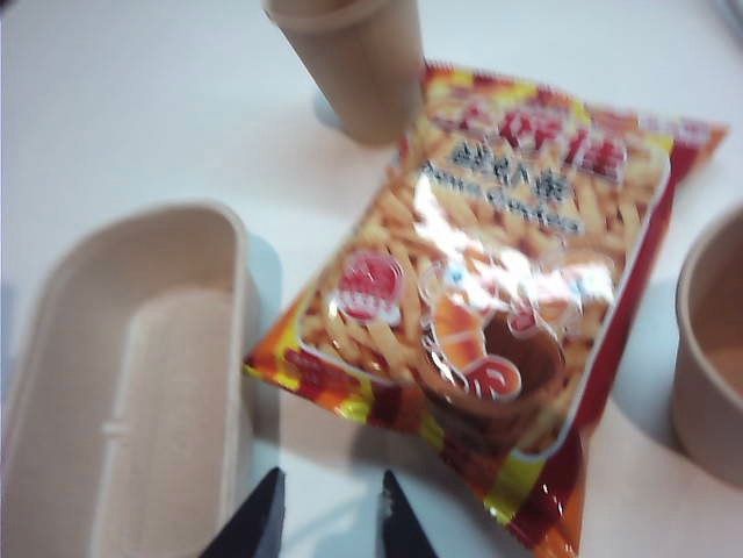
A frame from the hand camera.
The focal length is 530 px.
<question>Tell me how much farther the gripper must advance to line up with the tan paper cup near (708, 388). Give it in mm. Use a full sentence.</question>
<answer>Along where the gripper points, the separation between its tips and the tan paper cup near (708, 388) is 32 millimetres.</answer>
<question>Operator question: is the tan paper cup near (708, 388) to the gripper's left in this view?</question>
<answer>no</answer>
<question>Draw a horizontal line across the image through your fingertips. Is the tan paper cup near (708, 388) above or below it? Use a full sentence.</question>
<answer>In the image, the tan paper cup near (708, 388) is above the fingertips.</answer>
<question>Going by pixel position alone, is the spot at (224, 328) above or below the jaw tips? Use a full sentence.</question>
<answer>In the photo, the spot at (224, 328) is above the jaw tips.</answer>
